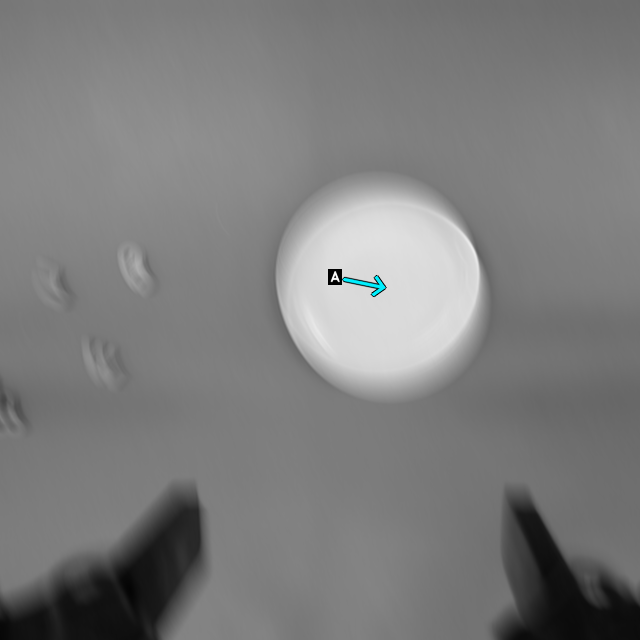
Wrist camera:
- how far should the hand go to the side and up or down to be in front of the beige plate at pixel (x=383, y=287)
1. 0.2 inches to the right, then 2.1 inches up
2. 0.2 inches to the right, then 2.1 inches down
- 1. 0.2 inches to the right, then 2.1 inches up
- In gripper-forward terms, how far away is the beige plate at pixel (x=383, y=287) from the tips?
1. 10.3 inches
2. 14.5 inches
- 2. 14.5 inches
